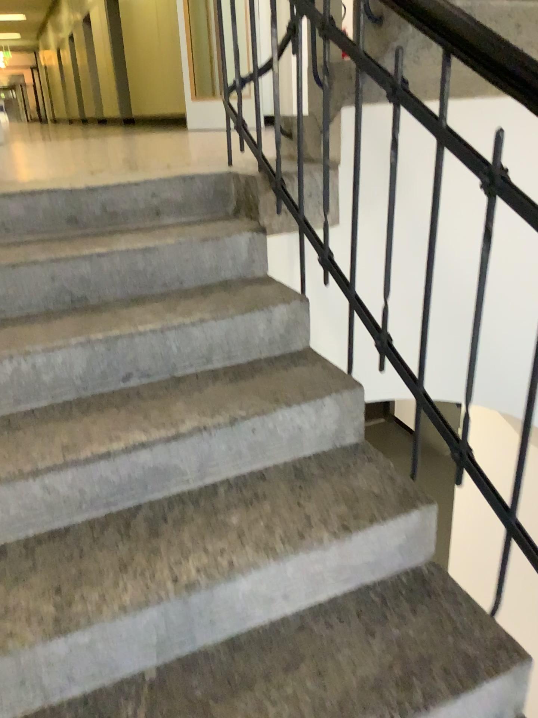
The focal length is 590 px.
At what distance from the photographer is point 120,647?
1071 millimetres

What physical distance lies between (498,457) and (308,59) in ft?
9.66

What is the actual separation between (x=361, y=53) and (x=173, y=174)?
95 centimetres

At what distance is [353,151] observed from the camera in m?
1.87

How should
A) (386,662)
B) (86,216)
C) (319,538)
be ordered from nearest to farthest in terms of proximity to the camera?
(386,662) → (319,538) → (86,216)

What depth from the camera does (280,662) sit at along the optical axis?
1126mm

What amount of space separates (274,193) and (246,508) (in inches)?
38.7

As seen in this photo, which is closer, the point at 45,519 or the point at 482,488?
the point at 482,488

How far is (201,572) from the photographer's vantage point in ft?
3.75

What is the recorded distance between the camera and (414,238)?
2193 millimetres

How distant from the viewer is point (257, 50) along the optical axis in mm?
1906

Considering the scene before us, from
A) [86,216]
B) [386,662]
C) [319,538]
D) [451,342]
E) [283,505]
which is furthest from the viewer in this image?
[451,342]

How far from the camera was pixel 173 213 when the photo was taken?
2.04 meters

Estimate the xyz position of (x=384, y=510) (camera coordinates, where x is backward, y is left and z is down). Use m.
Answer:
(-1.29, -0.25, 0.35)

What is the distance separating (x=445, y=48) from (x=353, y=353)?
1.36 metres

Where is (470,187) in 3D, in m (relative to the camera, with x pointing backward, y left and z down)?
(-2.28, -0.78, -0.63)

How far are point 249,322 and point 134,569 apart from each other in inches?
28.7

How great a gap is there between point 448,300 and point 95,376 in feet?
4.95

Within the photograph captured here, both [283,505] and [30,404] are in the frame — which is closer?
[283,505]

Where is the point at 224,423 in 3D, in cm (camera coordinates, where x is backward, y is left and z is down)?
(-138, 10, 17)

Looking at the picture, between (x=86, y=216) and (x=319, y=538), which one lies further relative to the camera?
(x=86, y=216)

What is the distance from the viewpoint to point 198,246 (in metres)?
1.84

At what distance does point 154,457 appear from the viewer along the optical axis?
4.31 ft
